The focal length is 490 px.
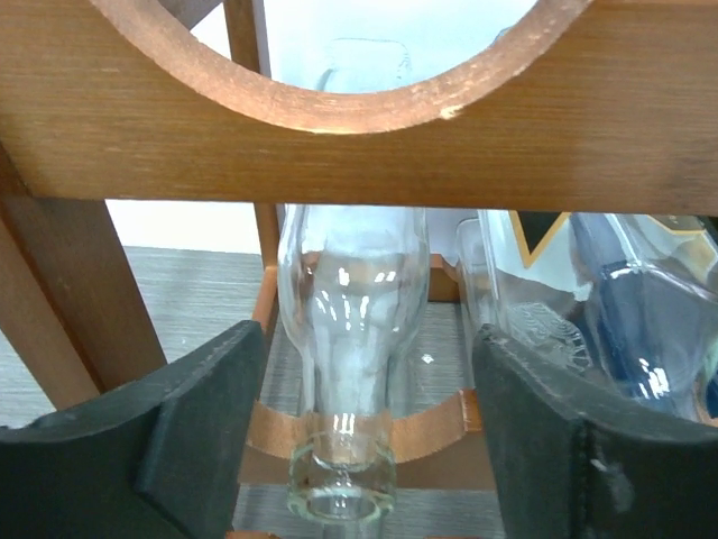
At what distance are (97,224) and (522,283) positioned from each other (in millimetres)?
137

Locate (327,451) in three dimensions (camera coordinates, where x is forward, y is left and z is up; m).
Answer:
(0.141, 0.009, -0.053)

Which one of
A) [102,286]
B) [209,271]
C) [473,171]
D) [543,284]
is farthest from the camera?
[209,271]

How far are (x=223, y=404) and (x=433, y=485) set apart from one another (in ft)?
0.246

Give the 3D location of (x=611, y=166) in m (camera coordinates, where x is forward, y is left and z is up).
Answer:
(0.081, -0.043, 0.017)

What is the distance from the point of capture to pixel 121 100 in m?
0.076

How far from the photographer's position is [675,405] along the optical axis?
139 millimetres

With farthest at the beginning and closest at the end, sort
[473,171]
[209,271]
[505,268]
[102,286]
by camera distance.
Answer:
[209,271], [505,268], [102,286], [473,171]

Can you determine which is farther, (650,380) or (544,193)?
(650,380)

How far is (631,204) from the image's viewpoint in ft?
0.282

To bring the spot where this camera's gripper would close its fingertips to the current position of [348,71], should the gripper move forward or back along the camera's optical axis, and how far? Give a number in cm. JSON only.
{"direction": "forward", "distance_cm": 14.8}

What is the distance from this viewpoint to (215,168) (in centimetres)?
8.4

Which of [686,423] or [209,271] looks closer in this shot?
[686,423]

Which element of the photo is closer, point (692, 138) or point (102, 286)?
point (692, 138)

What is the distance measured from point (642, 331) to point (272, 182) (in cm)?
12.3

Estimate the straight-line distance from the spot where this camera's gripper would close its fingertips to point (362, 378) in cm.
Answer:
1.7

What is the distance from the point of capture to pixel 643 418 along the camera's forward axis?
76mm

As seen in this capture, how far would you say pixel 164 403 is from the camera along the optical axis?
0.088m

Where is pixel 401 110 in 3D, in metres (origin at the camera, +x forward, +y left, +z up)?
(0.082, -0.007, 0.027)

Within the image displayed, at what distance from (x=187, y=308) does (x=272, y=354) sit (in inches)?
3.44

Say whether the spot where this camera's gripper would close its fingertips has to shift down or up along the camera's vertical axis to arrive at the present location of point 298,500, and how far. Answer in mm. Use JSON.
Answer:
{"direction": "down", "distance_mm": 45}

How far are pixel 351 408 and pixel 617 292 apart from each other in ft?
0.293

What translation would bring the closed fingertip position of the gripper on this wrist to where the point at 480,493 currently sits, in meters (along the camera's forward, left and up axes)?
(0.086, -0.059, -0.091)

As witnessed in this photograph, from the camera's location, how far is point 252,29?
0.249 m

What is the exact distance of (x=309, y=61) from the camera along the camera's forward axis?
14.14 inches

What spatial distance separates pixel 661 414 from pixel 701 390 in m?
0.087

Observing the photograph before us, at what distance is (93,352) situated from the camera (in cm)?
11.4
